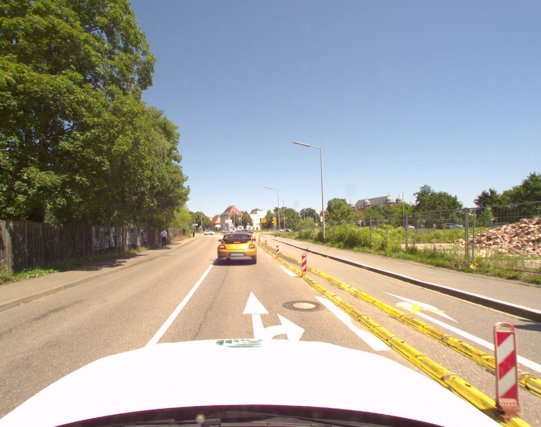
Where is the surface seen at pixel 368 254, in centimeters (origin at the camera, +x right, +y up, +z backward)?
(508, -220, -1609)

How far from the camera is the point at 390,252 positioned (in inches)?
579

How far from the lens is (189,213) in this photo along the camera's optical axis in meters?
35.8

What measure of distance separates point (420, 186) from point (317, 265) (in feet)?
227

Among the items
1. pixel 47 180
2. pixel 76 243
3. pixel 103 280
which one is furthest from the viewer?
pixel 76 243

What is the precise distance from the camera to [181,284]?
27.7ft

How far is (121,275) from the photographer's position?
33.6 feet

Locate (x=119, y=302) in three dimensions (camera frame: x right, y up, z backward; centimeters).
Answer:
(-351, -203, -614)

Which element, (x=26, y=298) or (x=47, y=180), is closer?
(x=26, y=298)

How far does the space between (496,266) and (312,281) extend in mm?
5810

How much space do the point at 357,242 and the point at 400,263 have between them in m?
7.24

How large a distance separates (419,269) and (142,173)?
11.2 metres

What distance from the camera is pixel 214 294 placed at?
22.2 feet

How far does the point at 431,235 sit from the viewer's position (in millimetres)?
26571

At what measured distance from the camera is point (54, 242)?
440 inches

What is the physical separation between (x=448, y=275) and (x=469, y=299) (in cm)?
280

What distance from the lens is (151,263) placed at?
1441cm

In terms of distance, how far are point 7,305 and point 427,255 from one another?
13.8 m

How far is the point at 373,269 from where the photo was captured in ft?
36.7

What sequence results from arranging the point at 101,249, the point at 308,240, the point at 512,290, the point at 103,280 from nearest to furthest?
the point at 512,290, the point at 103,280, the point at 101,249, the point at 308,240

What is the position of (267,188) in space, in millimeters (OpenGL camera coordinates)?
(-961, 4398, -51937)

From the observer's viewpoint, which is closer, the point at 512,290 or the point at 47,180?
the point at 512,290

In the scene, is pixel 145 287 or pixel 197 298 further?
pixel 145 287
